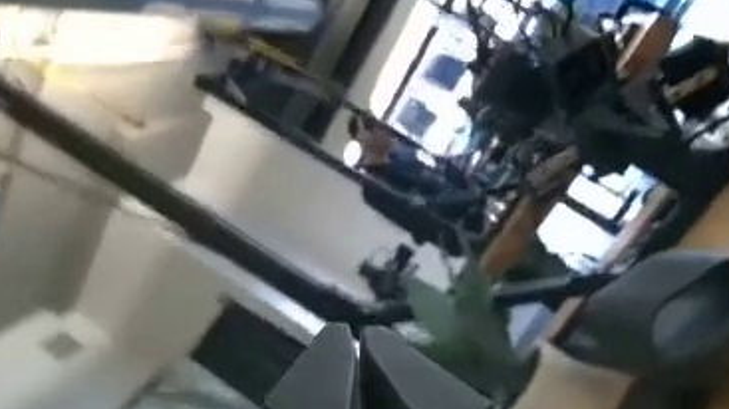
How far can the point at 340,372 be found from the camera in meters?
0.085

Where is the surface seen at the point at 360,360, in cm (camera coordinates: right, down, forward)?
(-0.1, 2.2, 9.2)

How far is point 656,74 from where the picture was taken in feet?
1.831

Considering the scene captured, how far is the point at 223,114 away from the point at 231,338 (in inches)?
51.59

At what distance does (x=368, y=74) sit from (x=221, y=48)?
89.2cm

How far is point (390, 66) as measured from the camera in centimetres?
399.9

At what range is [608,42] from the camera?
563 mm

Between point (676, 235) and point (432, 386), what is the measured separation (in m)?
0.701

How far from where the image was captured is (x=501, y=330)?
2.143 ft

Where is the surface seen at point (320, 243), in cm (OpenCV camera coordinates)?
(-24.9, 21.5, 357.5)

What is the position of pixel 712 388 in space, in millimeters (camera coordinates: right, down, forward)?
(255, 136, 491)

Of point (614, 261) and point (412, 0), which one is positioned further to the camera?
point (412, 0)

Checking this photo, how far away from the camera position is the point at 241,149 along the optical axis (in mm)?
3637

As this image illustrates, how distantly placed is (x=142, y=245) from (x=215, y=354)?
2.608ft

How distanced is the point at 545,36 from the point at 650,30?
0.273ft

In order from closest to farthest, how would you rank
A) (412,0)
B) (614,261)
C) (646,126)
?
(646,126)
(614,261)
(412,0)

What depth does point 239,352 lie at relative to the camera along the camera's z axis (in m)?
3.775

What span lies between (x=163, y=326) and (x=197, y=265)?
43.4 cm

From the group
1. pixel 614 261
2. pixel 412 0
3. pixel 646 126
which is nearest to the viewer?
pixel 646 126

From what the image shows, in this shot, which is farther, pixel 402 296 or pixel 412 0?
pixel 412 0

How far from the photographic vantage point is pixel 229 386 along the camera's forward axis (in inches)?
149.40

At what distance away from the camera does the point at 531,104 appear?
0.606m

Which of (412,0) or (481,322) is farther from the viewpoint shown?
(412,0)
